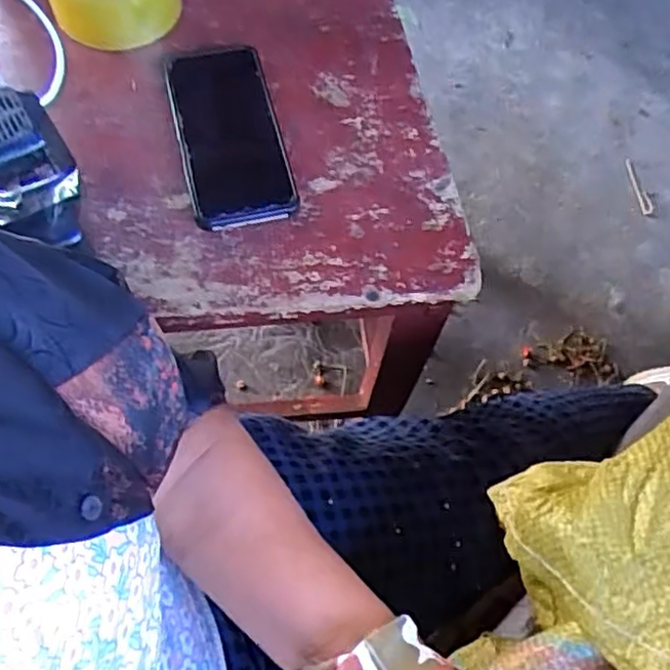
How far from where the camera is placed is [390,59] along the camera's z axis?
24.51 inches

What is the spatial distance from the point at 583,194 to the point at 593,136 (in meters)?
0.20

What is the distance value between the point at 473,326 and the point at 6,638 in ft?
3.07

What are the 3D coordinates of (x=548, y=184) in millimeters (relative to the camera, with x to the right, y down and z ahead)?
(409, -287, 1298)

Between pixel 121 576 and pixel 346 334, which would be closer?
pixel 121 576

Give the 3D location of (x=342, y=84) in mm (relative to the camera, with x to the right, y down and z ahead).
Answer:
(7, -219, 593)

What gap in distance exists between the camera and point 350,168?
55.3 cm

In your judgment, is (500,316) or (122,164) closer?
(122,164)

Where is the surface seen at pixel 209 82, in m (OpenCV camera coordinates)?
(-0.103, -0.208, 0.558)

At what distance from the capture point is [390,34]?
64.0cm

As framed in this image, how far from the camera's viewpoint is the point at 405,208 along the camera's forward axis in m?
0.54

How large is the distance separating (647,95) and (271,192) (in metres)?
1.42

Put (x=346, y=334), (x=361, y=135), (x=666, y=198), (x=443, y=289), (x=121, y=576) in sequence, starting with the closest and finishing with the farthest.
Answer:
(x=121, y=576), (x=443, y=289), (x=361, y=135), (x=346, y=334), (x=666, y=198)

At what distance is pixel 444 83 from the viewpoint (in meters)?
1.43

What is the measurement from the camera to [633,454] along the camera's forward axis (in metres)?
0.37

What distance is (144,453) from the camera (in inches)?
12.75

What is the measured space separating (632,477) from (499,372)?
69.1 cm

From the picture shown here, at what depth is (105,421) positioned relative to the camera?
0.30 metres

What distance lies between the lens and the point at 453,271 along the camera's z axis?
1.691ft

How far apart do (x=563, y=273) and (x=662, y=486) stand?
2.891ft

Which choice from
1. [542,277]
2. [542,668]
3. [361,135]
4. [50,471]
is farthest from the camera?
[542,277]

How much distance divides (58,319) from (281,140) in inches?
11.62

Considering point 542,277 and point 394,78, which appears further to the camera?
point 542,277
